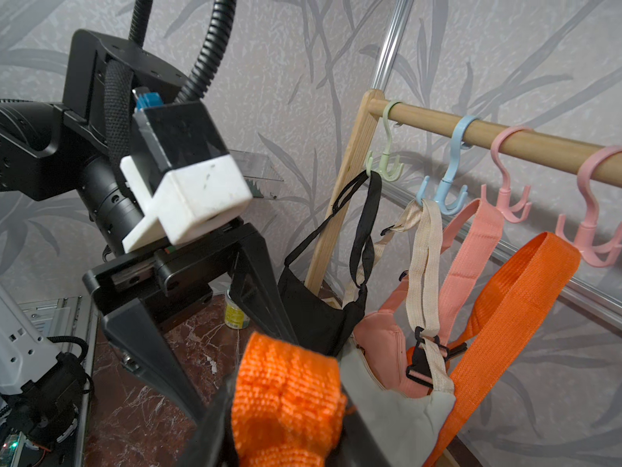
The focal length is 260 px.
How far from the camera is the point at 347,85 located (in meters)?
0.755

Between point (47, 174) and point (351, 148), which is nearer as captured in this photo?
point (47, 174)

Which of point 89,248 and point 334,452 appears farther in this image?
point 89,248

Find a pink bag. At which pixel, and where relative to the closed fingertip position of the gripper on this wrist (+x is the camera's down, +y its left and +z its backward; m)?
(379,336), offset (0.162, -0.158, -0.514)

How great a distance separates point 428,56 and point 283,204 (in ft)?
1.679

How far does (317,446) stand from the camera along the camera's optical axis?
6.4cm

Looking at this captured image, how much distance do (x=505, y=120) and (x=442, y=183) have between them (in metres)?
0.277

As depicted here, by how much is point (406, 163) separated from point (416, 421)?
1.886ft

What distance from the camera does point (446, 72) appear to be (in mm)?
657

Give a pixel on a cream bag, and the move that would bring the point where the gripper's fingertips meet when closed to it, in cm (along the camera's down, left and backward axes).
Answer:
[391, 400], offset (19.3, -13.3, -33.4)

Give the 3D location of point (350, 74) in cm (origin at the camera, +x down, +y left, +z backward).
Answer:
(-40.8, -10.1, -74.3)

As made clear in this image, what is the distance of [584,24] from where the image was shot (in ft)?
1.601

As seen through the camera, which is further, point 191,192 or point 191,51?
point 191,51

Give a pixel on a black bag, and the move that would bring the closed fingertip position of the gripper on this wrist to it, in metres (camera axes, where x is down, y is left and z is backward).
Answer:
(314, 311), offset (0.130, -0.015, -0.562)

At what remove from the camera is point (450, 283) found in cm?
39.6

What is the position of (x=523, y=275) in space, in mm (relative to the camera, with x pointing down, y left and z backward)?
(44, -236, -328)

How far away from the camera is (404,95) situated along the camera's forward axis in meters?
0.744

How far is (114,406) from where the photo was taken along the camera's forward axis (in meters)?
0.452

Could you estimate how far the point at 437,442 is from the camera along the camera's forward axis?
1.150ft

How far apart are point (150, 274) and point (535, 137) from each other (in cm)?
40.8
